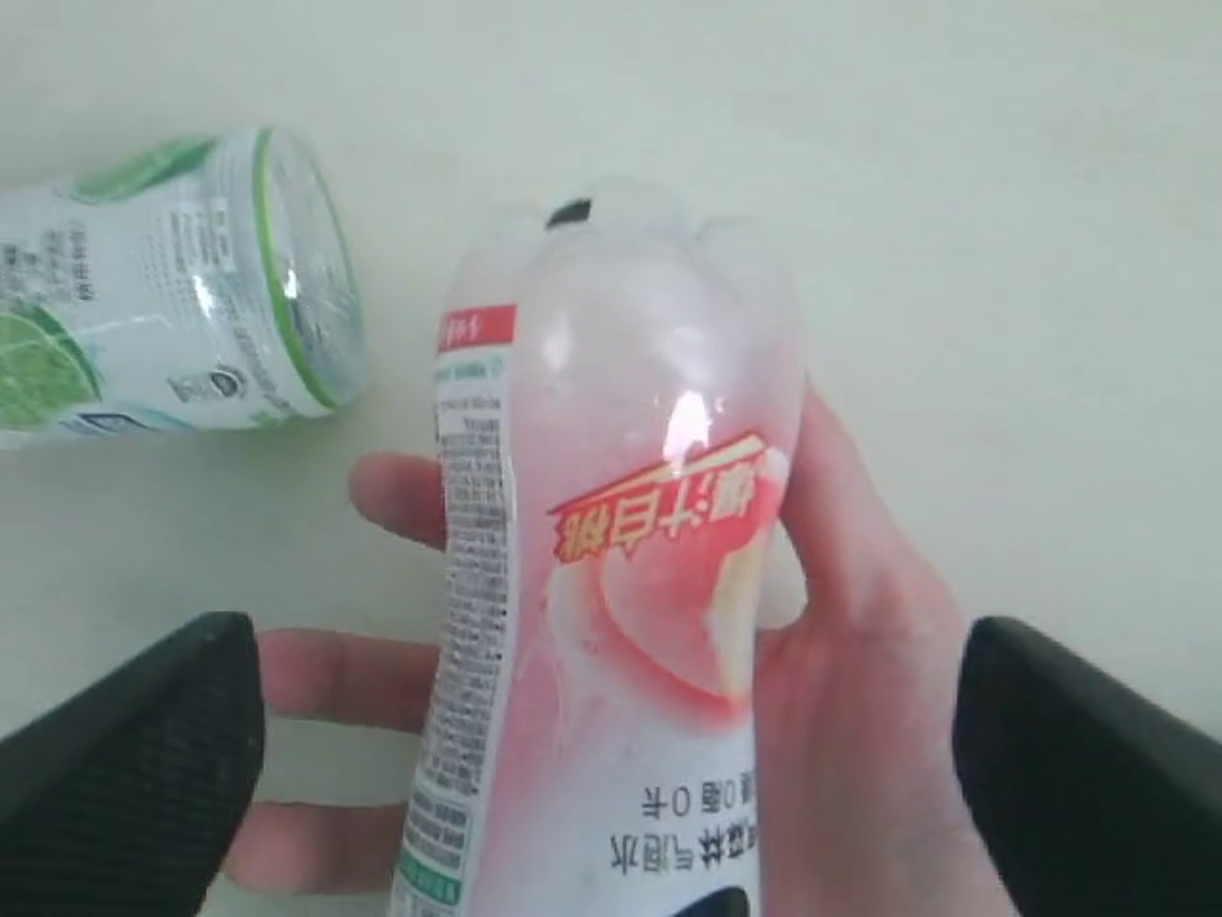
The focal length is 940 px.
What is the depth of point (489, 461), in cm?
12.4
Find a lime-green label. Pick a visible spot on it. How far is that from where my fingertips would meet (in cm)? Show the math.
Where the fingertips would meet: at (619, 685), depth ≈ 12.0 cm
Lime-green label: at (176, 157), depth ≈ 21.2 cm
Forward = object depth − fingertip depth = 21.2 − 12.0 = 9.2 cm
Right of the fingertips ≈ -9.8 cm
Down from the fingertips ≈ -9.3 cm
Distance = √(forward² + right² + down²) = √(9.2² + (-9.8)² + (-9.3)²) = 16.3 cm
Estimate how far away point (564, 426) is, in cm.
12.0
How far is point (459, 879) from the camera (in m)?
0.118
